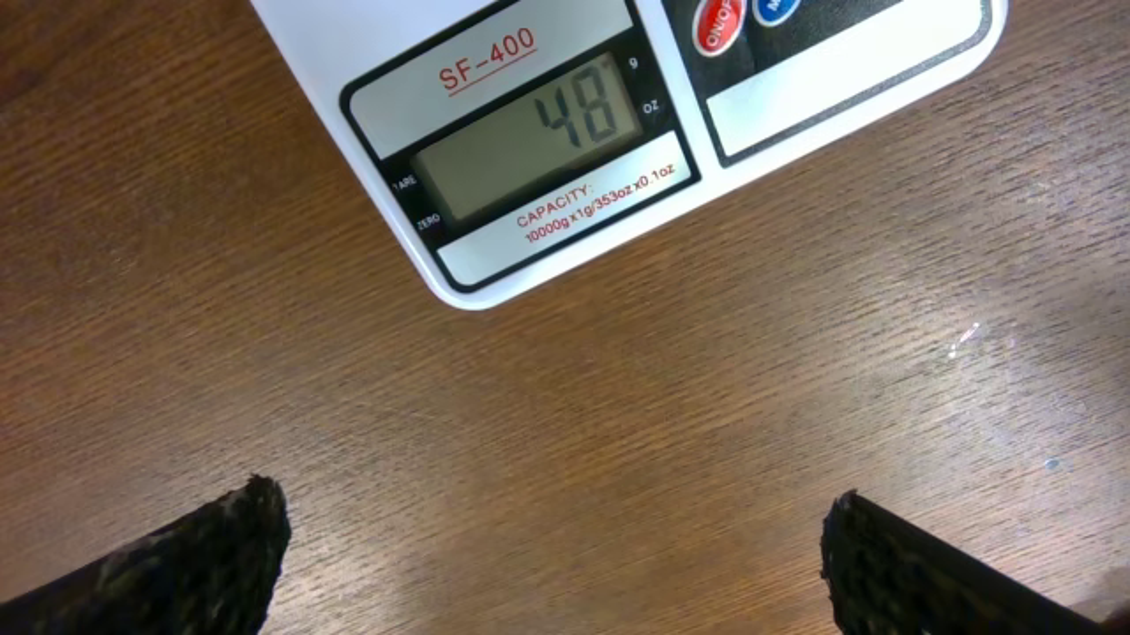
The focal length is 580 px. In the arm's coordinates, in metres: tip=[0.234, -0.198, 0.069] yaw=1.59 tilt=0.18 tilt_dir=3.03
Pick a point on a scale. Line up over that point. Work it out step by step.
Scale: pixel (542, 122)
Where the gripper would land: (559, 358)
Offset right in the image ≈ -0.004 m
Offset up in the image ≈ 0.066 m
Image right, in the arm's axes = (cos(yaw), sin(yaw)) = (cos(1.59), sin(1.59)) = (-0.019, 1.000)
Image up, in the arm's axes = (-sin(yaw), cos(yaw)) = (-1.000, -0.019)
Move = offset right × image right + offset up × image up = -0.004 × (-0.019, 1.000) + 0.066 × (-1.000, -0.019) = (-0.066, -0.005) m
Target = tip + move = (0.234, -0.198) + (-0.066, -0.005) = (0.168, -0.203) m
Distance to move = √((-0.066)² + (-0.005)²) = 0.066 m
Lined up before the move (within 0.02 m)? 0.066 ≥ 0.02, so no
